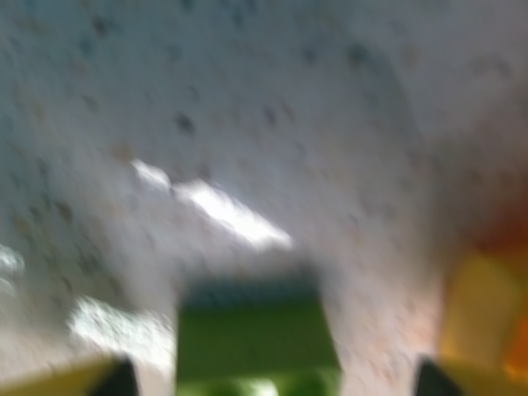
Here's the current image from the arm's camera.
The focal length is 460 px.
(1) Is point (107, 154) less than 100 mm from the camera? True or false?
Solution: True.
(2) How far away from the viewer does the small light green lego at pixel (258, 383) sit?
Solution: 83 mm.
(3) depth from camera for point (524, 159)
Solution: Point (524, 159) sits about 85 mm away.
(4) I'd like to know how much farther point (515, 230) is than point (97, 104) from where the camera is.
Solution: Something like 25 mm.
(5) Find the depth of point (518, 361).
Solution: 87 mm from the camera.
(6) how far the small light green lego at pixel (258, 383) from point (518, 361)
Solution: I'd say 51 mm.
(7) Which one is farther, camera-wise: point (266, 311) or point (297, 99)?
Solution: Point (266, 311) sits farther back.
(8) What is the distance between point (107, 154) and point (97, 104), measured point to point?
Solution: About 8 mm, straight-line.
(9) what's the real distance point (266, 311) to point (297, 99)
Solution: Straight line: 46 mm.
